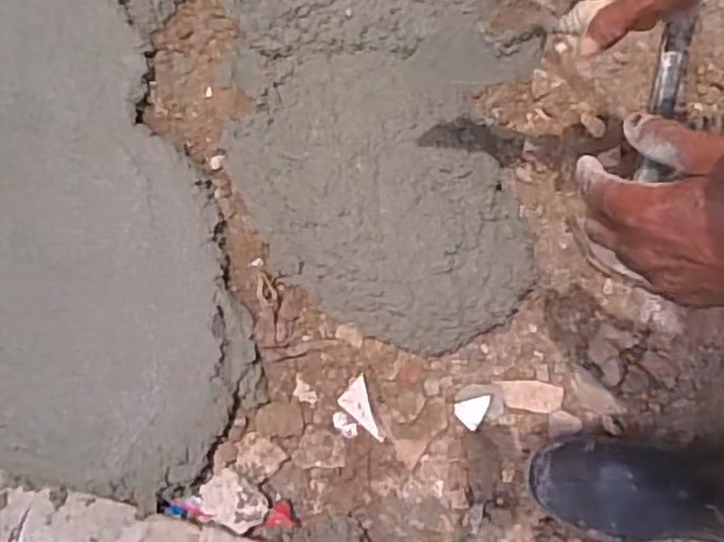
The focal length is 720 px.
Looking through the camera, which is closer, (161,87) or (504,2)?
(504,2)

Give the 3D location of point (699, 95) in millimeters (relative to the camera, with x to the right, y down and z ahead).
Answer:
(384, -199, 819)

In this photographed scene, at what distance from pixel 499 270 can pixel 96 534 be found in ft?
1.58

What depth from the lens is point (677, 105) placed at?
0.81 m

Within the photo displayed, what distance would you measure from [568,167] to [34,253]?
58.4cm

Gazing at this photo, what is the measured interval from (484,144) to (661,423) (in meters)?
0.35

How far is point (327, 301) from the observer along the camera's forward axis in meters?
0.74

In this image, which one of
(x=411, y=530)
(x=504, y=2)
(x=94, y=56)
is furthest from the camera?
(x=94, y=56)

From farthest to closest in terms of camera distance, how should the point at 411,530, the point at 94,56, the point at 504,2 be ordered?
the point at 94,56 → the point at 411,530 → the point at 504,2

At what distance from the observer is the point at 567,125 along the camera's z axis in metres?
0.80

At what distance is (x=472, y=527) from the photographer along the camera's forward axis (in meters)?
0.72

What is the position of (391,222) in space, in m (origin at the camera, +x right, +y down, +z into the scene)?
(0.029, -0.048, 0.708)

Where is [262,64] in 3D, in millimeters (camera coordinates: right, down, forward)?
(-111, -230, 799)

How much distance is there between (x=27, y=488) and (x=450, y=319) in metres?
0.46

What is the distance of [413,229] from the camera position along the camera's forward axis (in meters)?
0.71

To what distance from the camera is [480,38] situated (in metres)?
0.59

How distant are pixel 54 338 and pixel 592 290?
57.3 cm

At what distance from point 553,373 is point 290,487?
0.994ft

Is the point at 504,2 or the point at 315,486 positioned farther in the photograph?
the point at 315,486

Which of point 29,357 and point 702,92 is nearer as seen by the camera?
point 29,357

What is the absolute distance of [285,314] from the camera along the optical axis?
0.76 meters

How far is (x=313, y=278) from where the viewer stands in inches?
29.28

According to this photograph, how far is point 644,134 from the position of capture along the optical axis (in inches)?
16.18
